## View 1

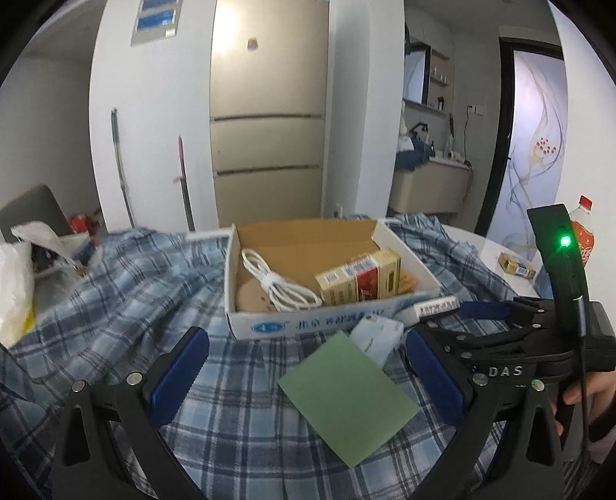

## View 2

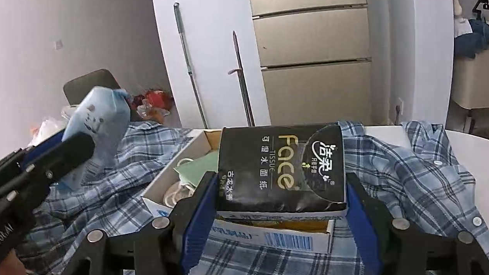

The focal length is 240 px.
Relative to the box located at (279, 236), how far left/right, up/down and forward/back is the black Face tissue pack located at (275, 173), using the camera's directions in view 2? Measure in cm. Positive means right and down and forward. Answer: (-0.3, -9.2, -10.3)
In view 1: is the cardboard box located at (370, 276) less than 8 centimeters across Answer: yes
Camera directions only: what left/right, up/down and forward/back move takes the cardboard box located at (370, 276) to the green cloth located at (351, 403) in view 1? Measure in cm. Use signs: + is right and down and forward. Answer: (-2.9, 9.1, -7.5)
